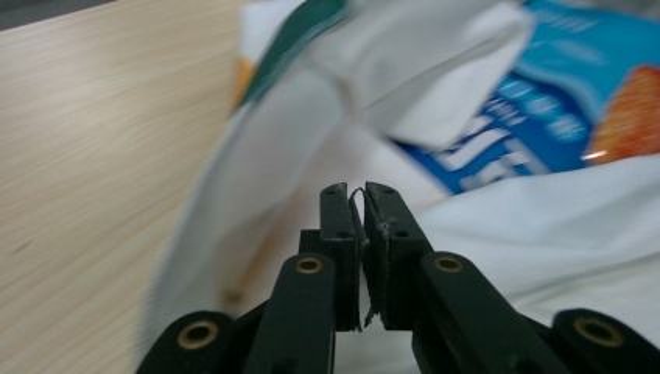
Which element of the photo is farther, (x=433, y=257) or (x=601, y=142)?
(x=601, y=142)

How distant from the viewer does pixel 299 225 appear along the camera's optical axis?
0.637 ft

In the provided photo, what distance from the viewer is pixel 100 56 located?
0.279m

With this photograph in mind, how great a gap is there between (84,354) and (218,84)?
203 millimetres

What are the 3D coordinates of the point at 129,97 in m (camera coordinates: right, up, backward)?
(-0.155, 0.069, -0.259)

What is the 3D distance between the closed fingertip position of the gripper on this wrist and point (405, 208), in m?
0.024

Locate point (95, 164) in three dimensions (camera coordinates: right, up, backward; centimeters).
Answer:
(-15.7, 1.5, -22.5)

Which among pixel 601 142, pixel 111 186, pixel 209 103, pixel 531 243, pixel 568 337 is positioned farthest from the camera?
pixel 209 103

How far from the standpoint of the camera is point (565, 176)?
6.22 inches

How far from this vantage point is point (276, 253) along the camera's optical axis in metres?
0.194

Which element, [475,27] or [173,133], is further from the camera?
[173,133]

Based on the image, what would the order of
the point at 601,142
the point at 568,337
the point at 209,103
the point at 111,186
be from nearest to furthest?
the point at 568,337 < the point at 601,142 < the point at 111,186 < the point at 209,103

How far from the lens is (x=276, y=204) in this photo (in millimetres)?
194

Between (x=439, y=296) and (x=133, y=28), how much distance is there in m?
0.352

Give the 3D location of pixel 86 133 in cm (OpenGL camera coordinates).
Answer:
(-17.2, 3.8, -23.7)

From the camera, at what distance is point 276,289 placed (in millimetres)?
63

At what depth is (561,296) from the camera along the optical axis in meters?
0.140

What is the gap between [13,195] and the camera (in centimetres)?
20.6

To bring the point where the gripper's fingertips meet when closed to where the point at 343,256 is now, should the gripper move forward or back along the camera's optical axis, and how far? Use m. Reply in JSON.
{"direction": "back", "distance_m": 0.036}

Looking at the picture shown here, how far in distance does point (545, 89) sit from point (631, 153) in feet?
0.170

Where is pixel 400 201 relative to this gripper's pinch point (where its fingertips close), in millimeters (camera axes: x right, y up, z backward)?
(10, 3, 18)

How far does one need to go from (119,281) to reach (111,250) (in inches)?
0.81

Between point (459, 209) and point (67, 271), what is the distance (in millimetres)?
210

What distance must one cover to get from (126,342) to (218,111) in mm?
167

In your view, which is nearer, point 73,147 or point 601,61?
point 601,61

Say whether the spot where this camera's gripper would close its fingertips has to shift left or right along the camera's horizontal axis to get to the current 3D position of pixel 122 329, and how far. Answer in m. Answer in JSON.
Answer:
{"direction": "left", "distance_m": 0.118}

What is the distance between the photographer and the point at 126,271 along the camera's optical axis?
7.51 inches
